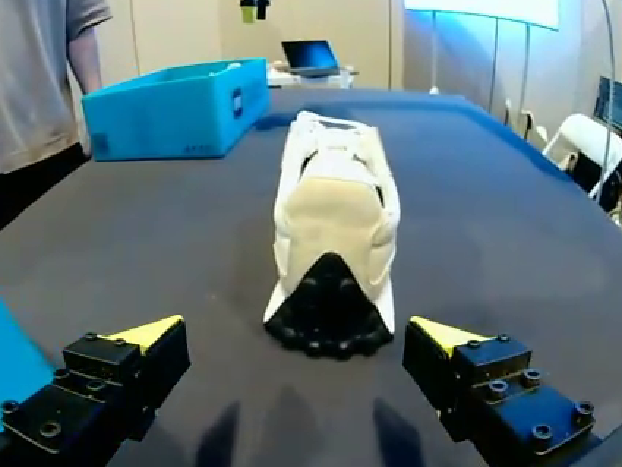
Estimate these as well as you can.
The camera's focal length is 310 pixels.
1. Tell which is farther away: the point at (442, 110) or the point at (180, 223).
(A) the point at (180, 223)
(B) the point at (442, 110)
(B)
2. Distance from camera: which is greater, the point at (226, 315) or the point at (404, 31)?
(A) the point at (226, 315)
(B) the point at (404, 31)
(B)
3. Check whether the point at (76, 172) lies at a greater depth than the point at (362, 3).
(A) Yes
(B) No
(B)
